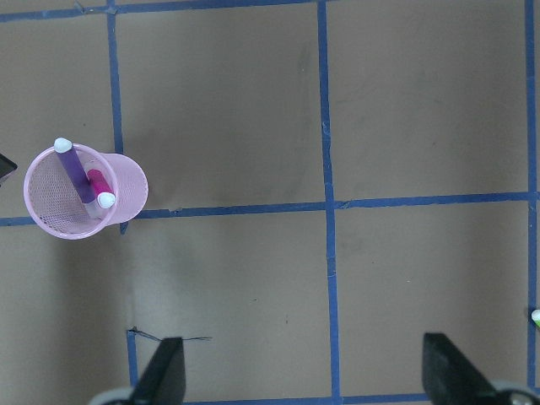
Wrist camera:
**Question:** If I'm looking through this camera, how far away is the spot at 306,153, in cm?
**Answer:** Around 46.1 cm.

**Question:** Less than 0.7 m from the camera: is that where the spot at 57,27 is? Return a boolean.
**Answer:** true

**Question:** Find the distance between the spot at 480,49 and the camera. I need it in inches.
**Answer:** Around 17.7 in.

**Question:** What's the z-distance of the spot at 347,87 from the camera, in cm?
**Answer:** The depth is 45.5 cm.

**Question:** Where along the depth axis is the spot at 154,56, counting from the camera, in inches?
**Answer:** Somewhere near 17.9 in.

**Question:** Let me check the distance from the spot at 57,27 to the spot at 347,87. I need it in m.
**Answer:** Around 0.344 m, point to point.

